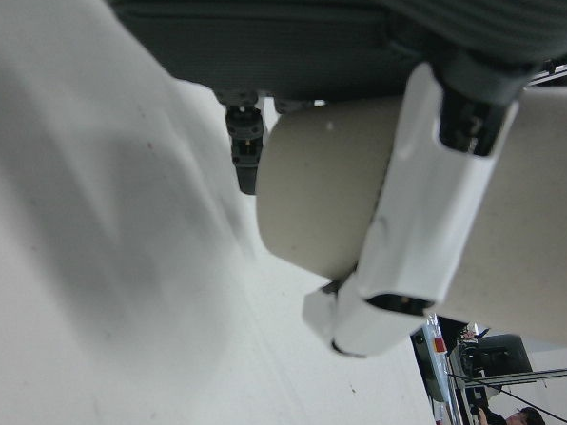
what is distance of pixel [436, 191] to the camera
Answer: ~0.076 meters
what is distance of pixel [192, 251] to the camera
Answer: ~0.207 meters
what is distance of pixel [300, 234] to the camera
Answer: ~0.109 meters
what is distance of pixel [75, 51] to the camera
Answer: ~0.168 meters
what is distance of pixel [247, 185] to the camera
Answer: ~0.195 meters
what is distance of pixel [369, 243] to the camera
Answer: ~0.086 meters
